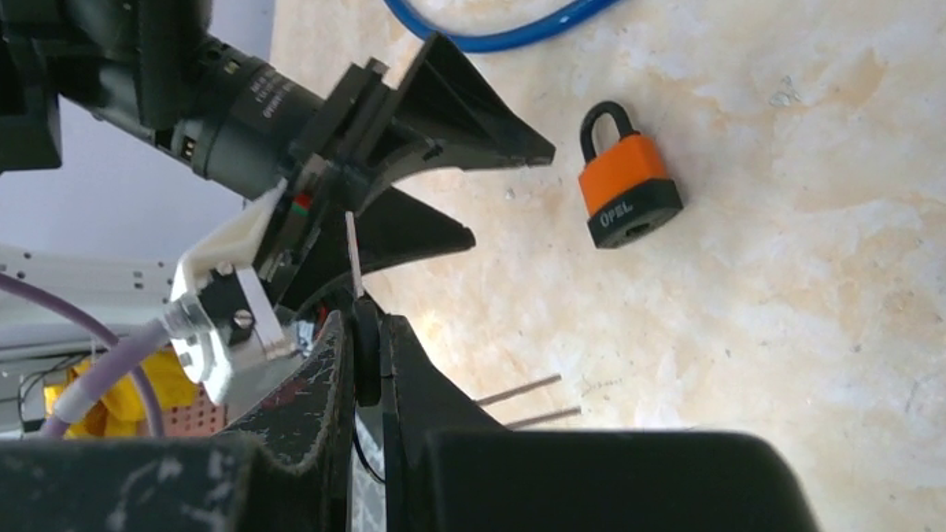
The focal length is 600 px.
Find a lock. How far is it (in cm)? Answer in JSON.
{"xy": [632, 198], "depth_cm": 27.7}
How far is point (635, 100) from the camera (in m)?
0.298
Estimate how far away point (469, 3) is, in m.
0.411
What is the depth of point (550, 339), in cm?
36.1
